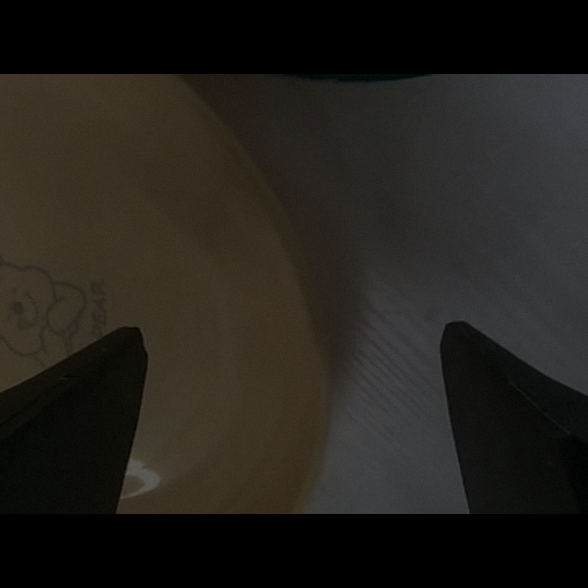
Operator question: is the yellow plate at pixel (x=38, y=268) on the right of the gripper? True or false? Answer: false
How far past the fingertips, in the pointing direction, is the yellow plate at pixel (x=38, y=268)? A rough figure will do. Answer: 0.04 meters ahead.
